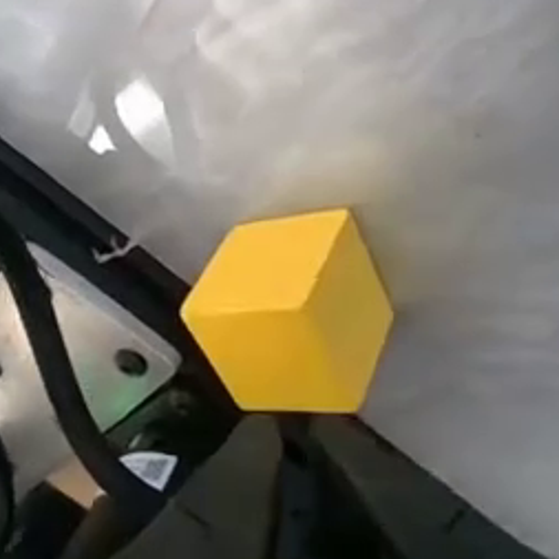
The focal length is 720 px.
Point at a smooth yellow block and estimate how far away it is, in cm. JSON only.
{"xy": [292, 314], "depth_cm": 12.8}
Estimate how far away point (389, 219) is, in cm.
14.7
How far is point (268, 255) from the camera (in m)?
0.146
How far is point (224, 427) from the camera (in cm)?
19.2
